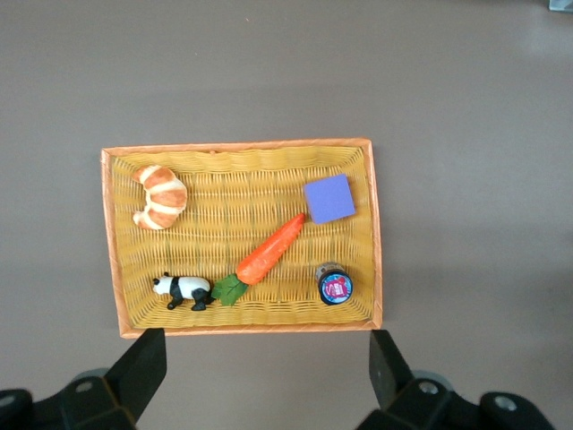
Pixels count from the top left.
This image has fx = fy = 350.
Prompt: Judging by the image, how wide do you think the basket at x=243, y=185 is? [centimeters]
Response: Something like 28.0 centimeters.

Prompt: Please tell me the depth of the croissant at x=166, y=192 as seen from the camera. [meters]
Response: The camera is 0.515 meters from the croissant at x=166, y=192.

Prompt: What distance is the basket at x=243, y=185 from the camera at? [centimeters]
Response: Looks like 56.4 centimeters.

